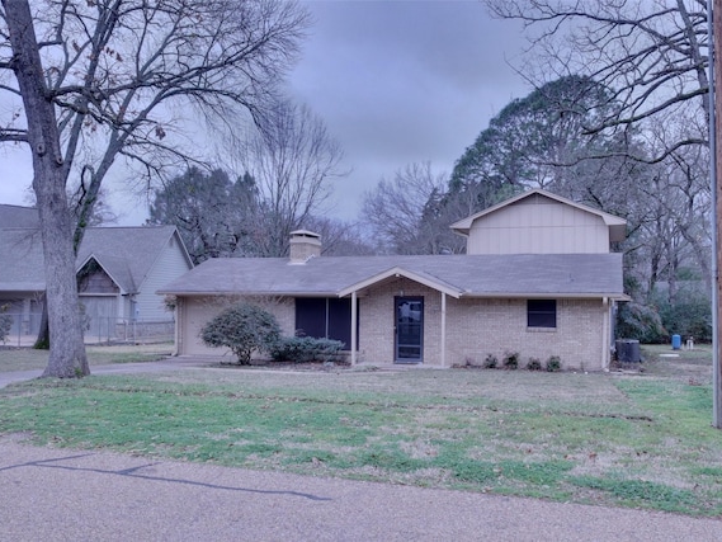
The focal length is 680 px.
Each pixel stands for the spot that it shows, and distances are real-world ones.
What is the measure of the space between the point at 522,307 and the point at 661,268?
24.6m

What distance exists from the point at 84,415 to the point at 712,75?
10.2 metres

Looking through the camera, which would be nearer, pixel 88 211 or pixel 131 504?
pixel 131 504

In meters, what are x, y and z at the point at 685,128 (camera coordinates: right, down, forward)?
(10.74, -4.70, 22.10)

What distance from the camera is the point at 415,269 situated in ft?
71.0

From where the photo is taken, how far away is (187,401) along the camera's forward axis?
11.1 m

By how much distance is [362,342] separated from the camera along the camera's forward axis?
21.3m

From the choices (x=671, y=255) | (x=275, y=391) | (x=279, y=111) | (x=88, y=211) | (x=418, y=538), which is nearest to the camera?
(x=418, y=538)

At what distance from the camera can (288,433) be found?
8.52m

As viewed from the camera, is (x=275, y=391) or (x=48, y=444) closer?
(x=48, y=444)

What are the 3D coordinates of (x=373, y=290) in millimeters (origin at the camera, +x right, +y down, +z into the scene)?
(401, 597, 21200)

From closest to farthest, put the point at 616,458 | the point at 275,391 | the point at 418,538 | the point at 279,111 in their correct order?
the point at 418,538, the point at 616,458, the point at 275,391, the point at 279,111

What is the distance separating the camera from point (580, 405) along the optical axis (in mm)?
11058

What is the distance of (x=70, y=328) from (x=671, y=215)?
27.3 metres

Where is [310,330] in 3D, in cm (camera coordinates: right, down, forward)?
(-166, 196, 2220)

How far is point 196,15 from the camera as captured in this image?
1548cm

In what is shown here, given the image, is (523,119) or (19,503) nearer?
(19,503)

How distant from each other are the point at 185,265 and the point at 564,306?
27.6 meters

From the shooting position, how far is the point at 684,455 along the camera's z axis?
7452mm

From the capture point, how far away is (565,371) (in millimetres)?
18730

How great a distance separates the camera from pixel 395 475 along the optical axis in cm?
664

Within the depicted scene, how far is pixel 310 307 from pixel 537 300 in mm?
7324

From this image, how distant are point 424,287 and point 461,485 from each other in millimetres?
14293
